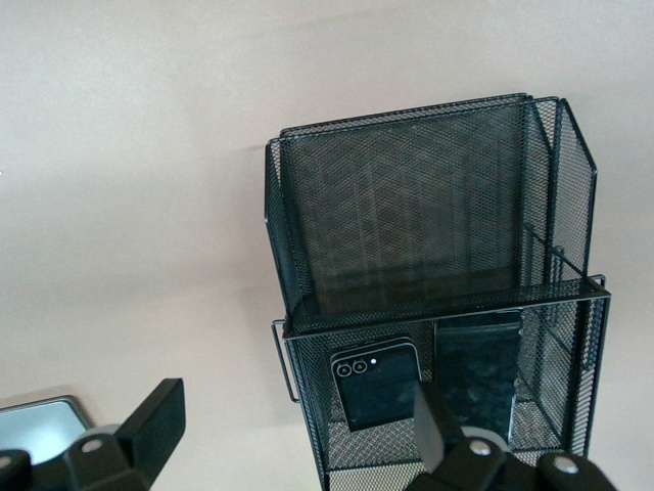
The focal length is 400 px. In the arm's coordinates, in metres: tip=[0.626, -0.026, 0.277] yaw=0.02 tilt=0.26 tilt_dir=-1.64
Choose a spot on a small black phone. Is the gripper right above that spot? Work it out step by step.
Small black phone: pixel (375, 373)
Spot straight below the gripper: (322, 209)
Error right in the picture ≈ 0.046 m
Error up in the picture ≈ -0.105 m
Picture right, in the arm's axes = (cos(yaw), sin(yaw)) = (cos(0.02), sin(0.02)) = (1.000, 0.020)
Picture up, in the arm's axes = (-sin(yaw), cos(yaw)) = (-0.020, 1.000)
Move = error right * picture right + error up * picture up = 0.046 * (1.000, 0.020) + (-0.105) * (-0.020, 1.000) = (0.048, -0.104) m
Goal = tip + move = (0.626, -0.026) + (0.048, -0.104) = (0.674, -0.130) m
Length of the move = sqrt(0.048^2 + (-0.104)^2) = 0.115 m
Lined up (within 0.02 m)? 0.115 >= 0.02, so no
